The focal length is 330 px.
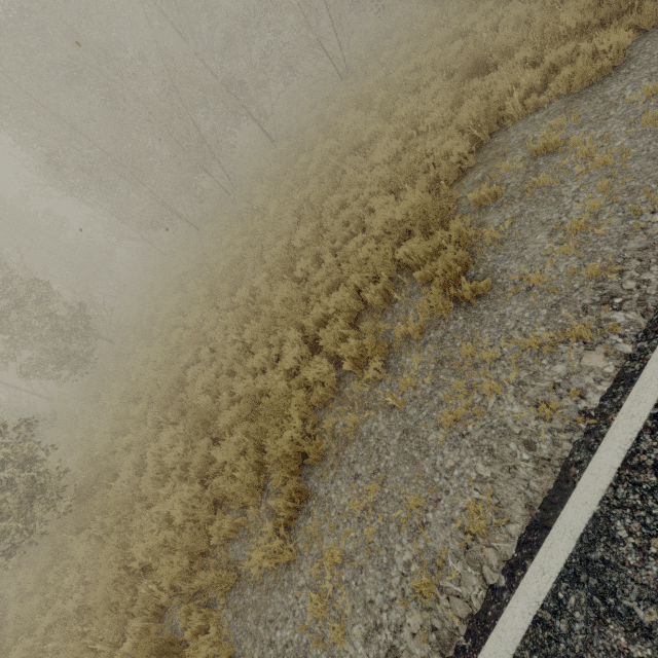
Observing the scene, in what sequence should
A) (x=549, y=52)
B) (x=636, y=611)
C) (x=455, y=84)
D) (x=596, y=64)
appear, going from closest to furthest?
(x=636, y=611), (x=596, y=64), (x=549, y=52), (x=455, y=84)

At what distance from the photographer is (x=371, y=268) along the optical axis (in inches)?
235

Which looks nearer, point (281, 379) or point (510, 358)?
point (510, 358)

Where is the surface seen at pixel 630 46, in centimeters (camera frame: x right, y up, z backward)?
(477, 446, -520)

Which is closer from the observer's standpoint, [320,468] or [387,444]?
[387,444]

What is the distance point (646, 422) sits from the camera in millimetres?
2586

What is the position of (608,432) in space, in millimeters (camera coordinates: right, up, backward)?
(2303, -853, -2715)

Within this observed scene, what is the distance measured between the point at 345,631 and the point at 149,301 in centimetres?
1668

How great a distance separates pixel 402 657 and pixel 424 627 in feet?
1.01

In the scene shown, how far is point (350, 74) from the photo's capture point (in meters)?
16.0

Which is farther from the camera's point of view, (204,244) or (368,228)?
(204,244)

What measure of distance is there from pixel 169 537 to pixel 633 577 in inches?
241

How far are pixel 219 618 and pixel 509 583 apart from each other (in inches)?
148

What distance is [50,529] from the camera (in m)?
8.56

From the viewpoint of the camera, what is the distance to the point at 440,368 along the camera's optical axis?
4.22 metres

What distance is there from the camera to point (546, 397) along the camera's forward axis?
3.26 m

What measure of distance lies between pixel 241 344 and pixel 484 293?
547 cm

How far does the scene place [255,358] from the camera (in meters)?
6.70

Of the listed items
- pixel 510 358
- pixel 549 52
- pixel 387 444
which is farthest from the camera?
pixel 549 52

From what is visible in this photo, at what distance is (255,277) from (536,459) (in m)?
8.36

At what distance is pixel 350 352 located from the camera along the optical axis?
16.1 ft

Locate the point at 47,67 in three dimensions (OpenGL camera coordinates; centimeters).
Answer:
(-1315, 1224, -1539)

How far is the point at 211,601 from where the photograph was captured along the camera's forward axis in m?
4.53
